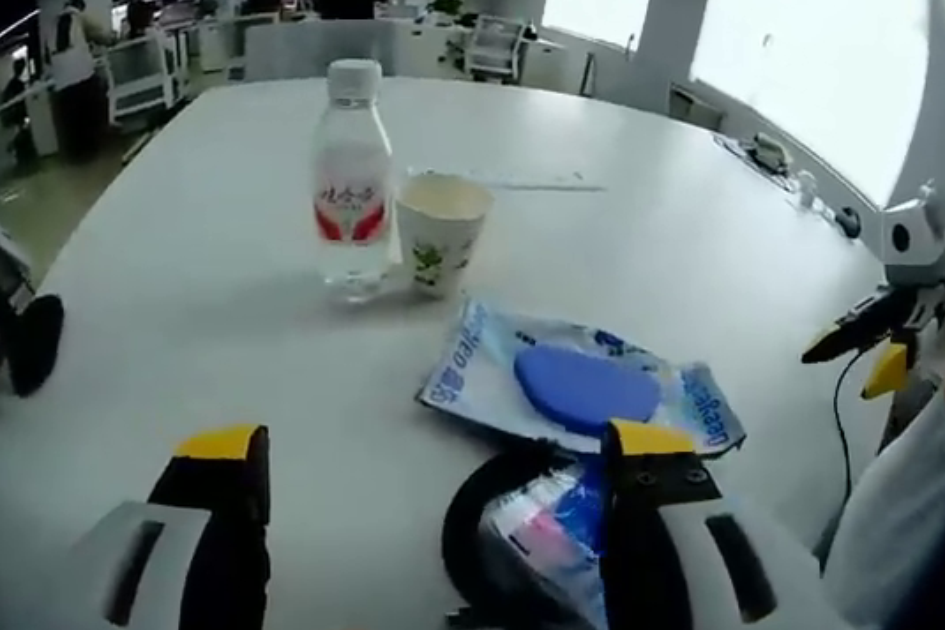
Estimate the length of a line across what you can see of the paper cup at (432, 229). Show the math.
Physical span ≈ 9.2 cm
Endpoints: (412, 283), (454, 174)
Apparent span = √((454 − 412)² + (283 − 174)²) = 117 px
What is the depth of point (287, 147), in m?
0.491
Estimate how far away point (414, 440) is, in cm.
20.6
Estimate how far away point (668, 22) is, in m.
2.054
